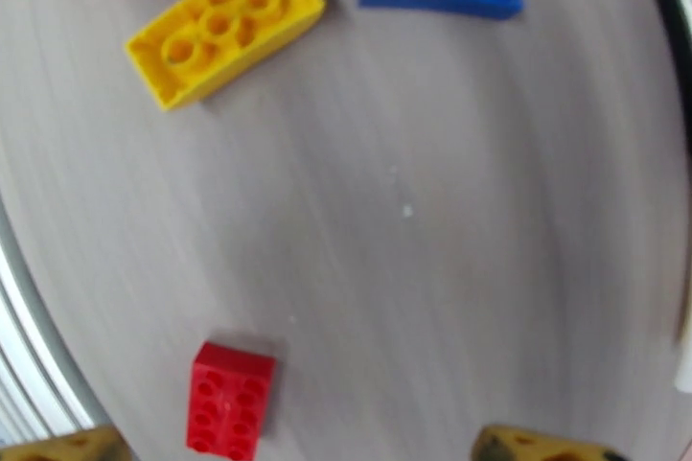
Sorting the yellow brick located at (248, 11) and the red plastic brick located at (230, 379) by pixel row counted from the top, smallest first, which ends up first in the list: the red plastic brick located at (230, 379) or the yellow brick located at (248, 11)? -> The yellow brick.
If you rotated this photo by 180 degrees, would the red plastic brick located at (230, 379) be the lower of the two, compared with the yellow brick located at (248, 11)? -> No.
